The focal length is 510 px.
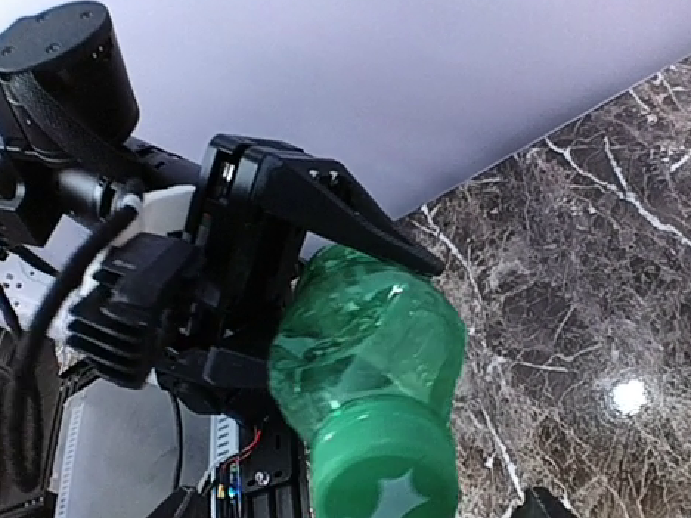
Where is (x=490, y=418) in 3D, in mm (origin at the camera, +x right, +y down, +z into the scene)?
(117, 129, 383)

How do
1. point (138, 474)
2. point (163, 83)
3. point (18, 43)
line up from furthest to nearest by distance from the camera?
1. point (138, 474)
2. point (163, 83)
3. point (18, 43)

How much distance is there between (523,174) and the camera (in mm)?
514

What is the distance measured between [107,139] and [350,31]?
13.11 inches

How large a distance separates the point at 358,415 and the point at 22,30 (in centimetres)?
21.5

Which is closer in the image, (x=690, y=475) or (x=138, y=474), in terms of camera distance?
(x=690, y=475)

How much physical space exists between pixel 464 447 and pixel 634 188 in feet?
0.934

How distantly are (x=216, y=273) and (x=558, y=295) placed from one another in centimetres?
31.7

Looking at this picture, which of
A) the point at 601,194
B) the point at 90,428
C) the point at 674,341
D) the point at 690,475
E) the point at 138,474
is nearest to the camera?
the point at 690,475

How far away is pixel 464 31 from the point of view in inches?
18.83

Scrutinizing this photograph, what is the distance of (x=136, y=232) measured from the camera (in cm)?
15.9

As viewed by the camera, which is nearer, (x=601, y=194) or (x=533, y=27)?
(x=601, y=194)

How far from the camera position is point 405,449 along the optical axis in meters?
0.087

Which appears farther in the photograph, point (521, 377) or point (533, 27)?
point (533, 27)

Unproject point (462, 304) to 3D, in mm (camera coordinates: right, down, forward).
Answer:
(110, 43, 464)

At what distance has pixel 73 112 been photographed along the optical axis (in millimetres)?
182

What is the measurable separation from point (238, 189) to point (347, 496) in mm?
131

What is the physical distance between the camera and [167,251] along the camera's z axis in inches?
5.92

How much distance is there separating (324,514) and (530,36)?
53.3cm

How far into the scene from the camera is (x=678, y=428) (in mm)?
288

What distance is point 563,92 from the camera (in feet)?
1.749

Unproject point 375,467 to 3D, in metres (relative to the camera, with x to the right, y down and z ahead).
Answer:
(0.005, 0.038, 0.086)

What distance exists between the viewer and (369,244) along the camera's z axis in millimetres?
187
